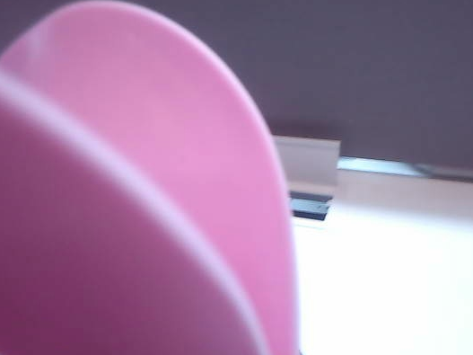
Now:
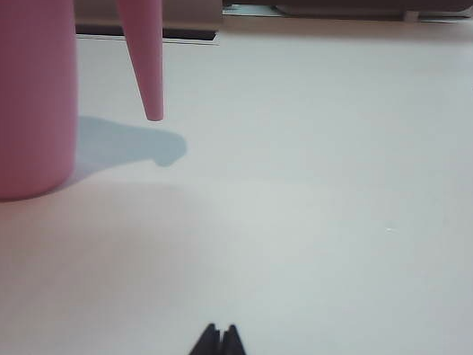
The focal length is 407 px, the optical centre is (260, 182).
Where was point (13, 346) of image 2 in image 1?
out of view
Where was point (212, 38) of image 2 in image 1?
[323, 216]
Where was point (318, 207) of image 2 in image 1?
out of view
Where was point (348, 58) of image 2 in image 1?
out of view
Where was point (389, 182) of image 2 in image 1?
out of view
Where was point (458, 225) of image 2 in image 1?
out of view
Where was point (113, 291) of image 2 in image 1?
out of view
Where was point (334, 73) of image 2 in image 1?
out of view
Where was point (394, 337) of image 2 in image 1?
out of view
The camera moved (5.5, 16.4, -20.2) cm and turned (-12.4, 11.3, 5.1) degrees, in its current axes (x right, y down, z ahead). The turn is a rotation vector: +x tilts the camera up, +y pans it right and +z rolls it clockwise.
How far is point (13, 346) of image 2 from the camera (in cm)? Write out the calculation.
Match in image 1: out of view, so can't triangulate
Depth ~ 22.2 cm
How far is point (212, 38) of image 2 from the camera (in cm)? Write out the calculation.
Match in image 1: (323, 216)
Lens distortion: small
With the camera's turn undone = (323, 216) rotated by (12.4, -11.3, -5.1) degrees = (241, 125)
Disparity in y = 125 - 38 = 87 px
Pixels from centre = 125 - 182 = -57 px
Depth = (focal length * move down - pixels from centre * move ahead) / disparity = (407 * 16.4 - (-57) * (-20.2)) / 87 = (6674.8 - 1151.4) / 87 = 5523.4 / 87 = 63.5 cm
